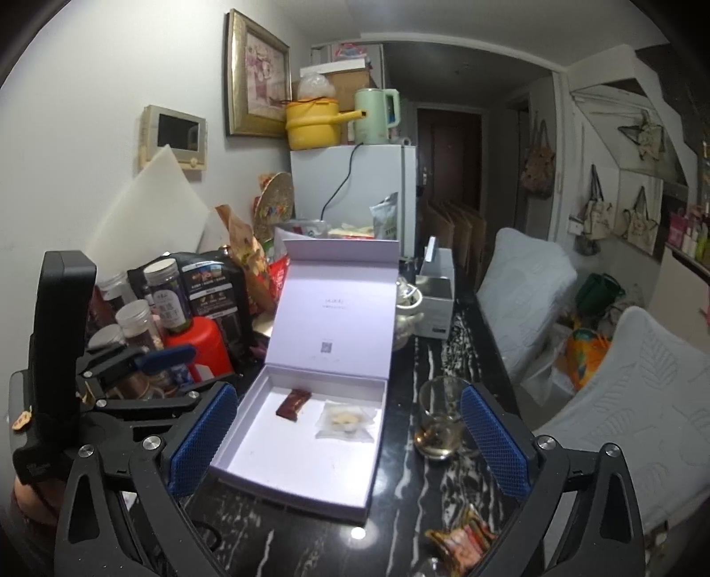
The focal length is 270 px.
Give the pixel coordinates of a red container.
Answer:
(199, 341)

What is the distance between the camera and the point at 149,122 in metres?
0.373

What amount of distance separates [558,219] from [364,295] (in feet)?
5.804

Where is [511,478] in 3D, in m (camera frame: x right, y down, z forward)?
(0.051, 0.056, 0.062)

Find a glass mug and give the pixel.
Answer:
[439, 421]

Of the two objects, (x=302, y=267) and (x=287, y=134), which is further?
(x=287, y=134)

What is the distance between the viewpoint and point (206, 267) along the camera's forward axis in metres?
0.458

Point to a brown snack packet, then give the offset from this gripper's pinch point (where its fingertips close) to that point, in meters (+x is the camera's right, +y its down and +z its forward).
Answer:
(292, 404), offset (-0.100, 0.140, 0.316)

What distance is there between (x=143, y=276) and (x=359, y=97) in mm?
979

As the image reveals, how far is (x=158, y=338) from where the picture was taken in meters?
0.339

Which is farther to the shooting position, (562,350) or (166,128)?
(562,350)

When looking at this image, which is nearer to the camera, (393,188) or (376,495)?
(376,495)

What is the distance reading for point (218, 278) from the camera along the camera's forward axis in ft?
1.547

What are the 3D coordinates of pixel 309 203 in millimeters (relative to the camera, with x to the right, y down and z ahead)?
(-167, -417, 1087)

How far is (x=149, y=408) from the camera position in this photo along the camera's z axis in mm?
112

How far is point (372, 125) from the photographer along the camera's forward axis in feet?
2.954

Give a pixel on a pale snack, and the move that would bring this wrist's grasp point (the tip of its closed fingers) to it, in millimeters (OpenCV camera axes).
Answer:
(345, 421), offset (-7, 158, 288)

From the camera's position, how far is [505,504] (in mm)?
258

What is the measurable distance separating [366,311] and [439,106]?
3.818 metres

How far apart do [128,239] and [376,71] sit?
1.657m

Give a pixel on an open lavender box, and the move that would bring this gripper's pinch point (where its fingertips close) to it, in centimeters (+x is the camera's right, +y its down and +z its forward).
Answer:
(288, 457), offset (-9.4, 19.8, 23.1)

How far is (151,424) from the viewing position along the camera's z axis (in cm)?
10.1
